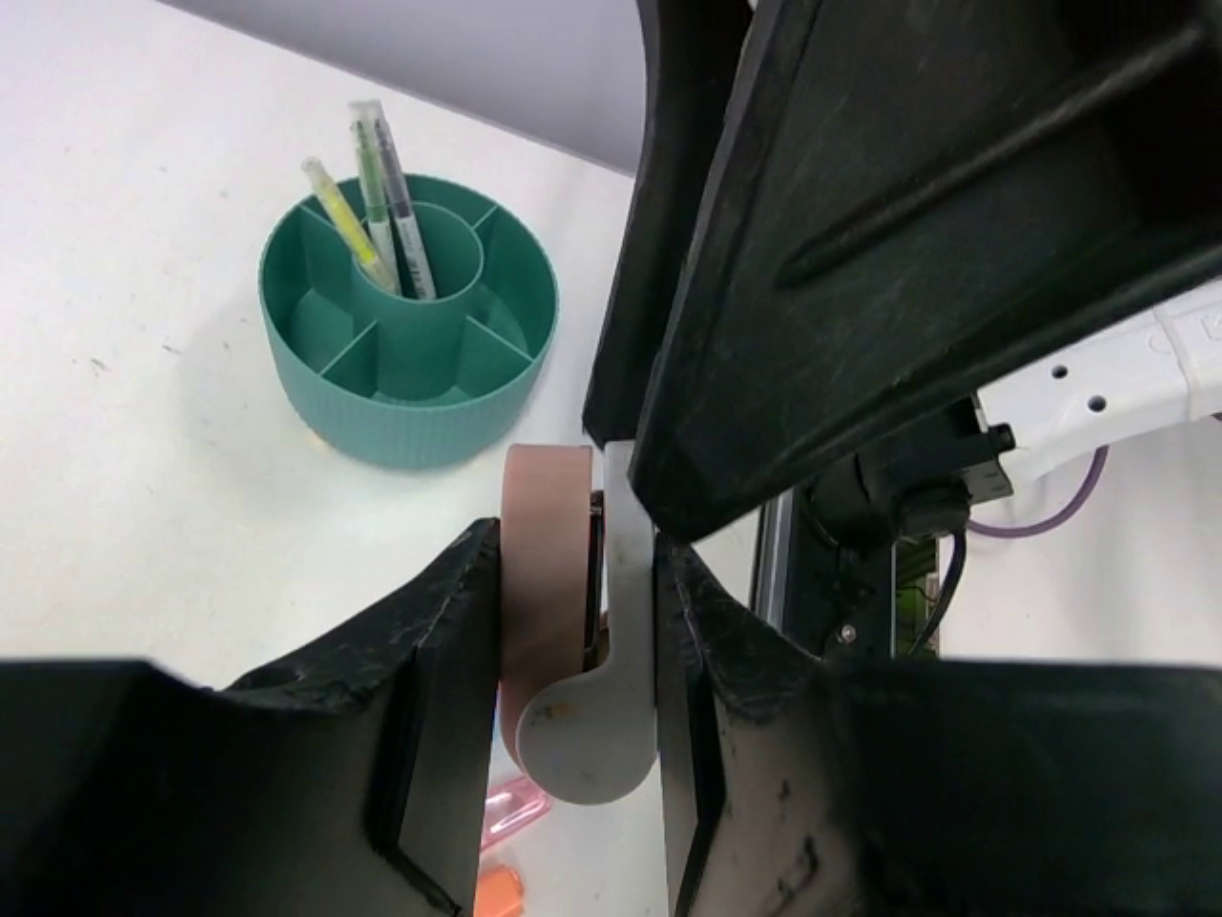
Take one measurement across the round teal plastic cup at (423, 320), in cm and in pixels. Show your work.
Physical span ≈ 14.7 cm
Edges: (274, 355), (555, 291)
Span in pixels = √((555 − 274)² + (355 − 291)²) = 288 px
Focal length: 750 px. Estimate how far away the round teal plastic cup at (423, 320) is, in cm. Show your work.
Depth = focal length × physical span / span in pixels = 750 × 14.7 / 288 = 38.3 cm
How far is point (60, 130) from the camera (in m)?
0.469
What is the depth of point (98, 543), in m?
0.375
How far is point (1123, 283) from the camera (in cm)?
8.5
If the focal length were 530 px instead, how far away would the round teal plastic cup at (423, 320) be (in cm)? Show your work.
Depth = focal length × physical span / span in pixels = 530 × 14.7 / 288 = 27.1 cm
